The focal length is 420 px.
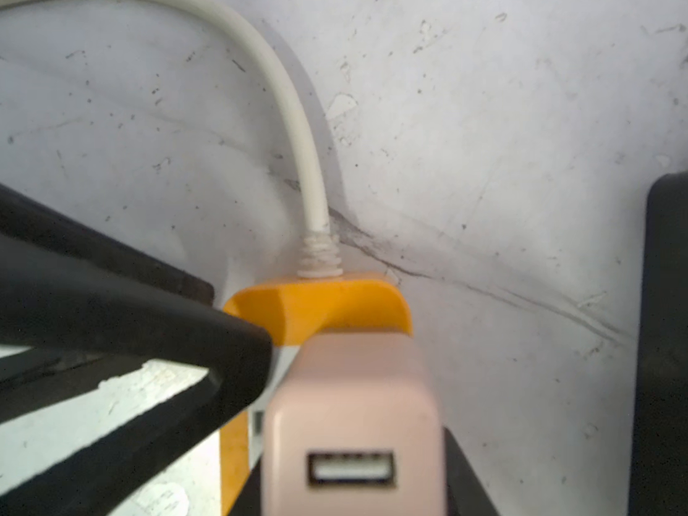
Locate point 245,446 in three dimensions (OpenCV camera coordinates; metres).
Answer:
(-0.024, 0.042, 0.108)

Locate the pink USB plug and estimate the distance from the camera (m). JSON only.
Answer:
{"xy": [351, 418], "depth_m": 0.060}

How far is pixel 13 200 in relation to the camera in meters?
0.093

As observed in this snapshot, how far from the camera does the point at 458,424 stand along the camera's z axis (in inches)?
5.36

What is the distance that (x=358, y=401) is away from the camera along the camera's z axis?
6.1 centimetres

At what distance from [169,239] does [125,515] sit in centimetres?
8.1

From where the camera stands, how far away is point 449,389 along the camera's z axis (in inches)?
5.35

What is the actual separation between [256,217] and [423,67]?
0.073 meters

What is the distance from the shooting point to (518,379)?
0.135 meters

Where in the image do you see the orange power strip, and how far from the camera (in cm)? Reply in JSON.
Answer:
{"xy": [322, 303], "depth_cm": 10.6}

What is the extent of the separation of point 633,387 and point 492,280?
0.053 meters

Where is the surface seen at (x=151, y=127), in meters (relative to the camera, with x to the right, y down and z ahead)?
(-0.064, -0.042, 0.139)

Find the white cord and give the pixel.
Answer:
[278,65]

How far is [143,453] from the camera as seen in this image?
0.277ft

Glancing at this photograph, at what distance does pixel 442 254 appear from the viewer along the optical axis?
13.5 cm

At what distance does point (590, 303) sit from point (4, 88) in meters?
0.206

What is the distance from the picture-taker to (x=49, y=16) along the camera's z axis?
0.140 metres
